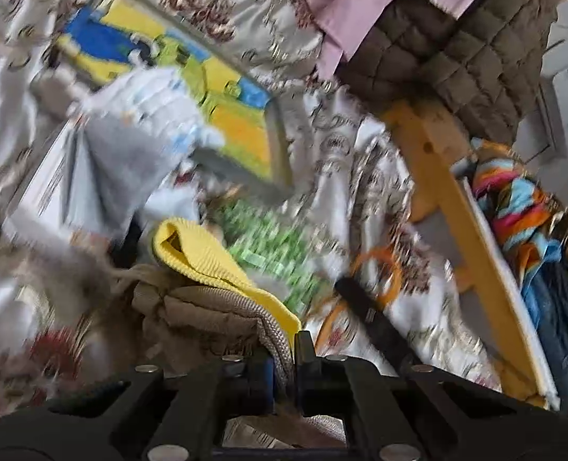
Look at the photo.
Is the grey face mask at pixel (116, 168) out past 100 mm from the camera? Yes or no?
yes
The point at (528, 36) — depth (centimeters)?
It's 74.6 cm away.
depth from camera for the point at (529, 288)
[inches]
It's roughly 25.3 in from the lens.
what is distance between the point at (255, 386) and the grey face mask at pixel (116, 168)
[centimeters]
~20.6 cm
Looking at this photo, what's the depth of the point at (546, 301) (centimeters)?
Maybe 67.1 cm.
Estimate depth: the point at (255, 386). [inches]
The depth is 3.9 in.
